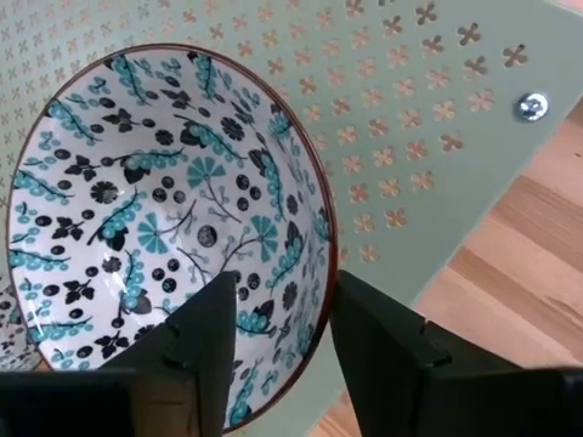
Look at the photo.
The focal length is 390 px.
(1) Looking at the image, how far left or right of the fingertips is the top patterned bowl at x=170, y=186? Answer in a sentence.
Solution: The side offset from the fingertips to the top patterned bowl at x=170, y=186 works out to 4.3 cm to the left.
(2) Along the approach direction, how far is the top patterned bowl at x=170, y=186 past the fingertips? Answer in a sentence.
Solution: The top patterned bowl at x=170, y=186 lies ahead of the gripper tips, along the gripper axis, by 6.5 cm.
